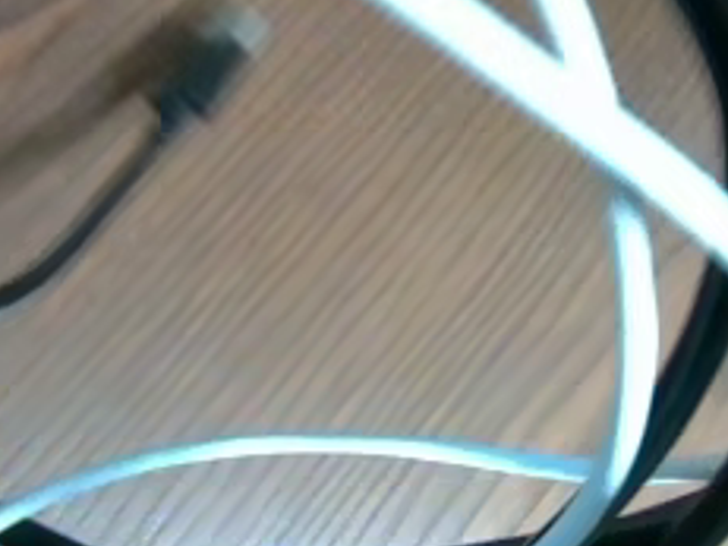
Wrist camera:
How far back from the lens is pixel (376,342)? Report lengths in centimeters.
Around 27.5 centimeters.
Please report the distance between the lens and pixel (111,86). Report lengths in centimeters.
Pixel (111,86) sits about 25.1 centimeters away.
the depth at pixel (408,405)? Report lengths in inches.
10.9 inches from the camera.
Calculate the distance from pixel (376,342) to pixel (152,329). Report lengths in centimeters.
Straight line: 5.7 centimeters.
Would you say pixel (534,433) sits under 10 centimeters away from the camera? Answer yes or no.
No.
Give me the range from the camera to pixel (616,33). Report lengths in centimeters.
Approximately 32.9 centimeters.
